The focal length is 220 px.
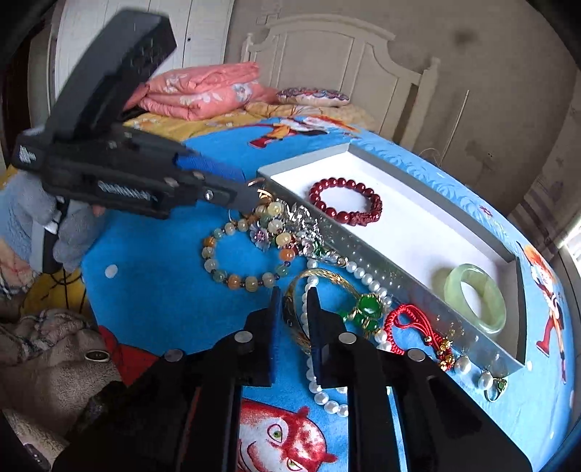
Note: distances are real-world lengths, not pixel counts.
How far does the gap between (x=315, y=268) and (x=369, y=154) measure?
0.670 feet

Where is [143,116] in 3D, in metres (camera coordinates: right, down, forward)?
(-0.819, -0.680, 0.893)

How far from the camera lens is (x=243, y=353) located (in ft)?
0.24

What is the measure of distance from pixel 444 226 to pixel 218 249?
257 millimetres

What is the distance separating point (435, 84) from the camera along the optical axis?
71.5cm

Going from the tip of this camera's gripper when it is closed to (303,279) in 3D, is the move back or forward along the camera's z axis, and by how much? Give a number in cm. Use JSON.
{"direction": "forward", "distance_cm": 2.3}

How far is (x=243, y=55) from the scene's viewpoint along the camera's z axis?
1.40 metres

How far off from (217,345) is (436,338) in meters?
0.15

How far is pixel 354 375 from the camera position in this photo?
0.06 metres

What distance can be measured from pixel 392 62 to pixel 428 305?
125.2cm

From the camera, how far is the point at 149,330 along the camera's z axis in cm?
10.8

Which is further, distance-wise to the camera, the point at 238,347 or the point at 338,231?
the point at 338,231

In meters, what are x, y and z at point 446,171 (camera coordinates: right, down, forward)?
(0.795, -0.354, 0.920)

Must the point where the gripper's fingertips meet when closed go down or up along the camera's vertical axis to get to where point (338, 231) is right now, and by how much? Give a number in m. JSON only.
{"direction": "up", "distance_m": 0.043}

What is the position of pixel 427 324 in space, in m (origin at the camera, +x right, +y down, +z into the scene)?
(0.096, 0.060, 0.131)

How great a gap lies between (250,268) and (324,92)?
1.08m

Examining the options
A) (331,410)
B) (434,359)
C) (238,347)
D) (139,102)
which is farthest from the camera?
(139,102)

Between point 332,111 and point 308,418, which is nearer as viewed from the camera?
point 308,418

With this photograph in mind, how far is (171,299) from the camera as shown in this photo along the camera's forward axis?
0.13 meters

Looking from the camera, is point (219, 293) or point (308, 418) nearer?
point (308, 418)

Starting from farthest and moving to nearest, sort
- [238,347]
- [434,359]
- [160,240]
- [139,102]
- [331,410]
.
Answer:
[139,102] → [160,240] → [434,359] → [331,410] → [238,347]

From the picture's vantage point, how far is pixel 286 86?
4.363 ft

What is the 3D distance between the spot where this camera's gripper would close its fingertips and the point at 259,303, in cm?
2.3

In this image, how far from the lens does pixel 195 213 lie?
7.32 inches

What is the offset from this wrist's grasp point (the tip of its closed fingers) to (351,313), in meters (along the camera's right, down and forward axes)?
(0.036, 0.010, 0.005)

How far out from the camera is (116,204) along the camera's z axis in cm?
7.6

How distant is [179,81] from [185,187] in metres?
1.11
